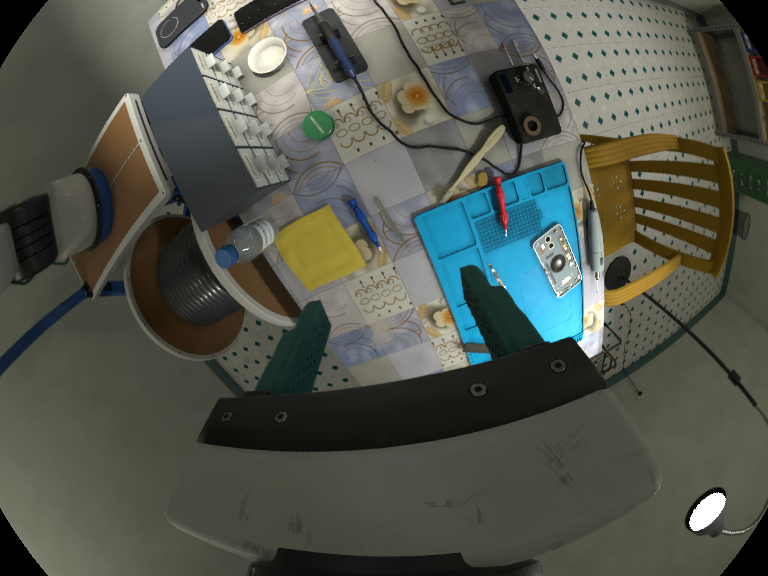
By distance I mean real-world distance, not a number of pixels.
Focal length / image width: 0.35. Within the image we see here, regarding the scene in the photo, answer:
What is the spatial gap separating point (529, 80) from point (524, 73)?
0.014 metres

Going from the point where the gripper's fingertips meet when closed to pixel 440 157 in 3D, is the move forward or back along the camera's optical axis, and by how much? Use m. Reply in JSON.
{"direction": "forward", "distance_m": 0.242}

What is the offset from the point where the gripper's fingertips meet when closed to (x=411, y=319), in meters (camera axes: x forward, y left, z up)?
(0.386, -0.051, -0.058)

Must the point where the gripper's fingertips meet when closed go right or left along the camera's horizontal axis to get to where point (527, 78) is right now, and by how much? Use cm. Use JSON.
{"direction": "right", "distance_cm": 21.7}

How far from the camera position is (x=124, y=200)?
311 millimetres

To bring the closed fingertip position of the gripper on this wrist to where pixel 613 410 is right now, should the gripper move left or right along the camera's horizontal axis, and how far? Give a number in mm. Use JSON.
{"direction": "right", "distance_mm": 41}

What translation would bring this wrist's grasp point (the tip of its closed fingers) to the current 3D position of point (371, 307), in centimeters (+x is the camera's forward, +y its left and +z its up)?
(37.5, 2.9, -3.3)

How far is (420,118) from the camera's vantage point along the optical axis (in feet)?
1.200

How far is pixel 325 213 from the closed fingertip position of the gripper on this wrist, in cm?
33.3

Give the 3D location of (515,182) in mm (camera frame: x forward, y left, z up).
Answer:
(399, -228, 183)

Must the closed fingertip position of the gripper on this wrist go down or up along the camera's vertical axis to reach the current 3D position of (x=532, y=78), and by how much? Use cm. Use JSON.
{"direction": "up", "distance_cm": 33.2}

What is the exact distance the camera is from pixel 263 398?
0.069 meters

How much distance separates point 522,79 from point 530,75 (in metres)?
0.016

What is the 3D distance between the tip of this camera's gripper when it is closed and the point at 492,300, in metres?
0.063

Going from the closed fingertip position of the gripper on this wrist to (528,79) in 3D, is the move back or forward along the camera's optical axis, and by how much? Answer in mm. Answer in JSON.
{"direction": "forward", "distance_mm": 128}

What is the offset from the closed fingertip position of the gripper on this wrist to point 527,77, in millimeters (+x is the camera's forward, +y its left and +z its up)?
(126, -217, 332)

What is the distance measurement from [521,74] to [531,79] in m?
0.017

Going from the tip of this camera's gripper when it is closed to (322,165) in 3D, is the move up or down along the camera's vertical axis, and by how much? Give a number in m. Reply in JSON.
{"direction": "up", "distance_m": 0.210}

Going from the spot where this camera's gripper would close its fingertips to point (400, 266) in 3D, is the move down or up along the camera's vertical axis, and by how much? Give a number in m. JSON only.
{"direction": "up", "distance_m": 0.045}

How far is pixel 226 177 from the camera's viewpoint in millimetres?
293
